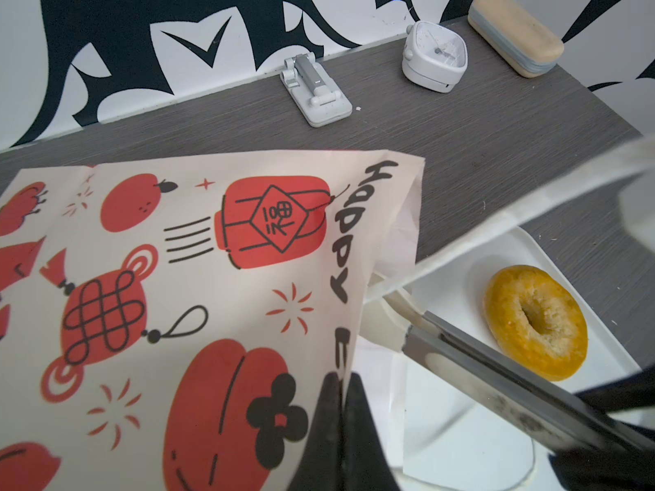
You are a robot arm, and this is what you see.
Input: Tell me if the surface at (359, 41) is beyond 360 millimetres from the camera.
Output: yep
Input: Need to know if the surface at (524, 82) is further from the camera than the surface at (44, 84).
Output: yep
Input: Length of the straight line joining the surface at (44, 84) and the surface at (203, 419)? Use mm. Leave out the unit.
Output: 401
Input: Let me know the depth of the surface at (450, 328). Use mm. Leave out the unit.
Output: 149
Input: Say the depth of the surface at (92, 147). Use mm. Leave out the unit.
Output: 327
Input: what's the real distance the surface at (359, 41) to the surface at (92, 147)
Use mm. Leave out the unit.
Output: 422
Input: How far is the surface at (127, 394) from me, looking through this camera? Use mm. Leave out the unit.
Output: 157
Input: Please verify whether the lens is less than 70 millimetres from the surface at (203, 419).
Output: nope
